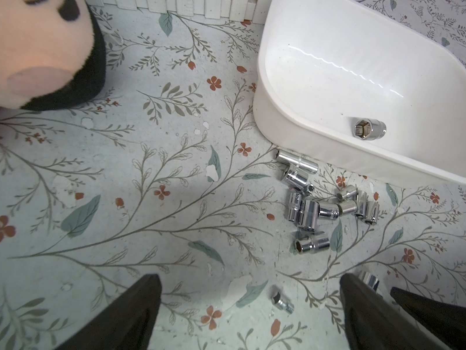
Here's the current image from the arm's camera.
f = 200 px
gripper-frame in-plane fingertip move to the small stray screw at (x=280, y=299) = Right by 0.02 m, down by 0.08 m.
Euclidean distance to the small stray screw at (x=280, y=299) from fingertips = 0.09 m.
